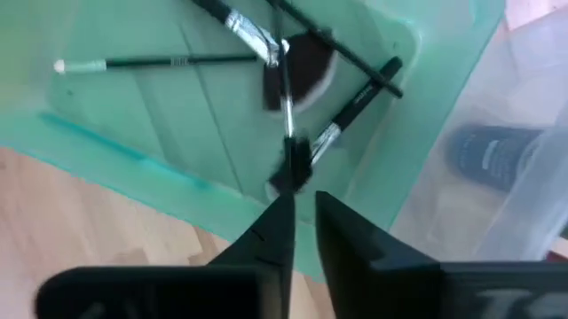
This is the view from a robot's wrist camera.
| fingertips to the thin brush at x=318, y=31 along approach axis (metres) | 0.128 |
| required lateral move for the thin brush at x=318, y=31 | right |
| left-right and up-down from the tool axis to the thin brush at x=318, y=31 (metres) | right 0.014 and up 0.068 |
